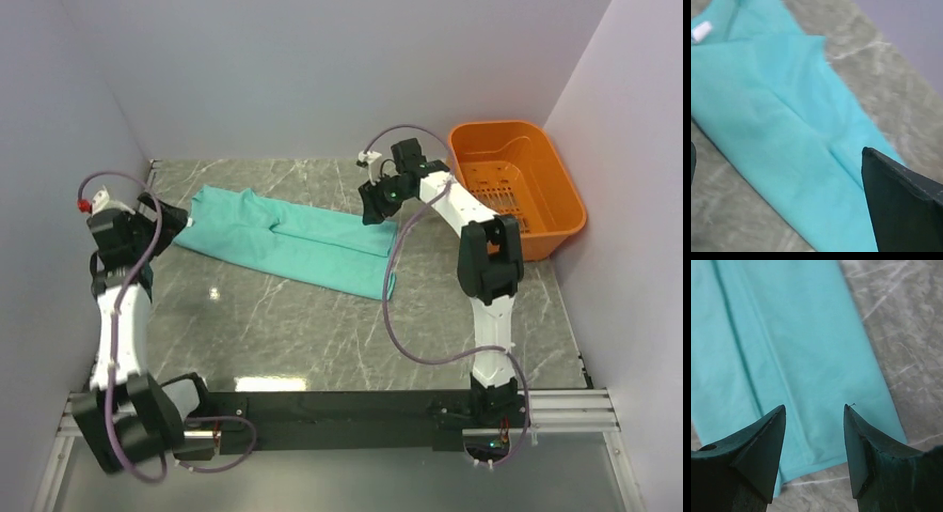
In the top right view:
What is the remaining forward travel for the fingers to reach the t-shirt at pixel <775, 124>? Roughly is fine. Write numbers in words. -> Fifteen centimetres
